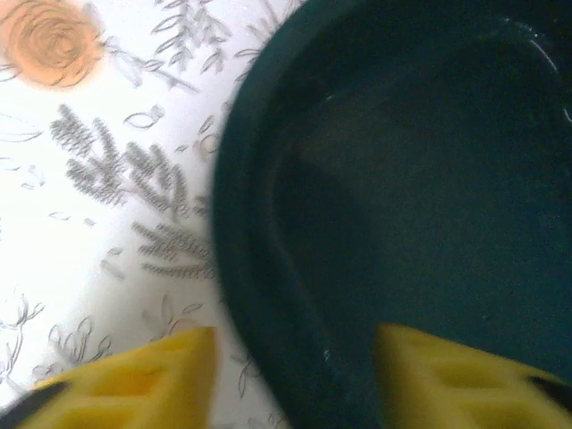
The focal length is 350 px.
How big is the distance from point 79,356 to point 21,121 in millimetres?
78

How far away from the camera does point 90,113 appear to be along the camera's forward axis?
0.111 m

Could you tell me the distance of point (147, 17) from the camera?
11.2 cm

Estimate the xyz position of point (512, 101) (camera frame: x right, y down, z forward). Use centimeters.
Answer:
(9.1, -4.6, 14.1)

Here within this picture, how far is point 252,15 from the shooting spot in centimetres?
11.9

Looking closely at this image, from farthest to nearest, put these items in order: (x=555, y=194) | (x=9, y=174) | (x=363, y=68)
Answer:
1. (x=555, y=194)
2. (x=363, y=68)
3. (x=9, y=174)

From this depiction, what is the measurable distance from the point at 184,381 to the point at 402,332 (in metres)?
0.051

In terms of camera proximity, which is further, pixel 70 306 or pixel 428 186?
pixel 428 186

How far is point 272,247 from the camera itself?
0.126m

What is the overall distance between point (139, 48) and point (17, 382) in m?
0.117

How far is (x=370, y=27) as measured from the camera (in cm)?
12.6

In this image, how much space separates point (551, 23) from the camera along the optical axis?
0.139 metres

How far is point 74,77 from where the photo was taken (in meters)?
0.109

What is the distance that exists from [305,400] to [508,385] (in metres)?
0.090

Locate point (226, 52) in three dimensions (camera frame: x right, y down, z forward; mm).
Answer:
(-21, -55, 118)

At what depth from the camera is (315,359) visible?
5.28 inches

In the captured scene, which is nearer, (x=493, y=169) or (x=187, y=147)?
(x=187, y=147)

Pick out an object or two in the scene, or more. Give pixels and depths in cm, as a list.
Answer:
- teal tray (241, 223): 12.2 cm
